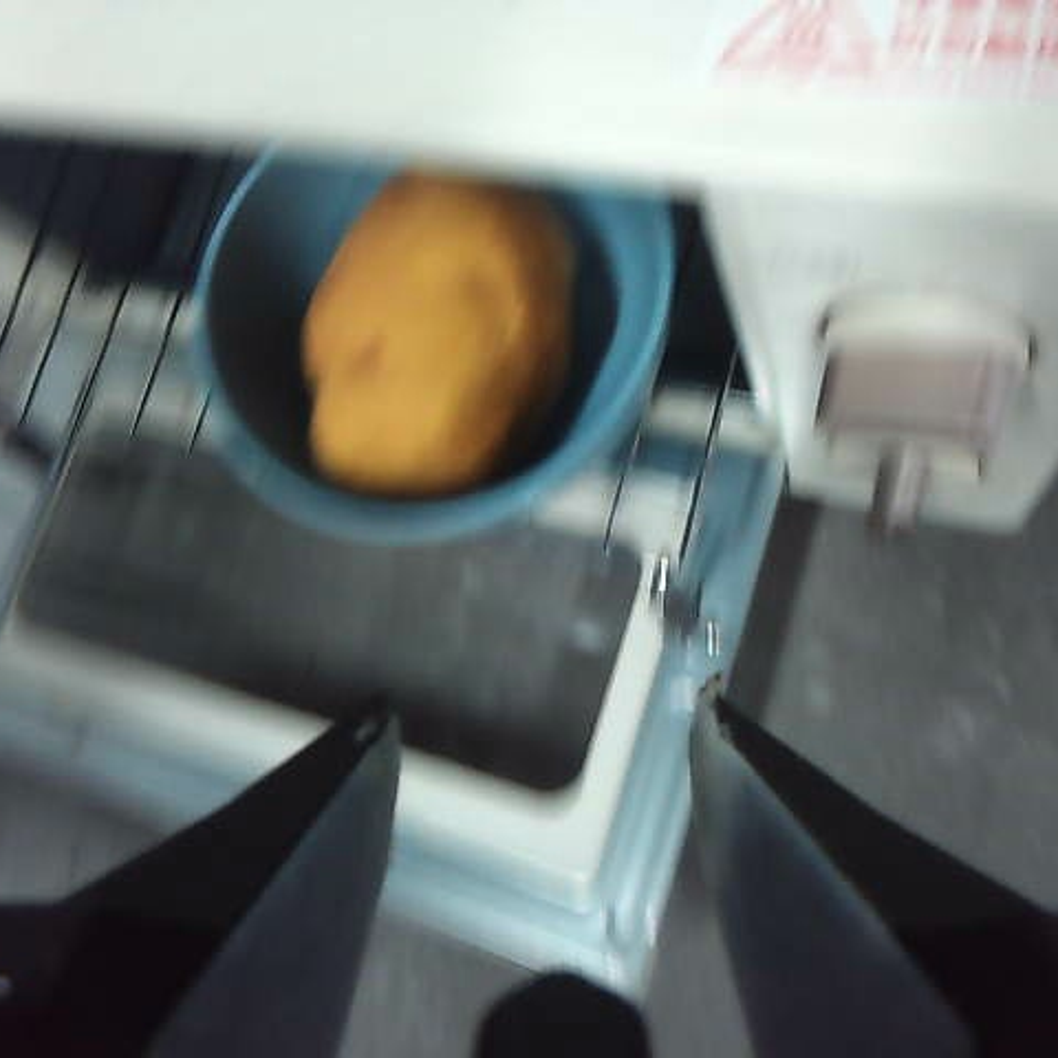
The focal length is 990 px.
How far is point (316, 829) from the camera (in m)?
0.094
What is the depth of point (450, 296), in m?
0.225
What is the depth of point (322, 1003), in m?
0.101
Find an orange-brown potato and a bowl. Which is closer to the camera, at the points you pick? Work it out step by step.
Orange-brown potato: at (437, 309), depth ≈ 22.5 cm
Bowl: at (287, 219), depth ≈ 26.7 cm
Comparison: 22.5 < 26.7
Closer: orange-brown potato
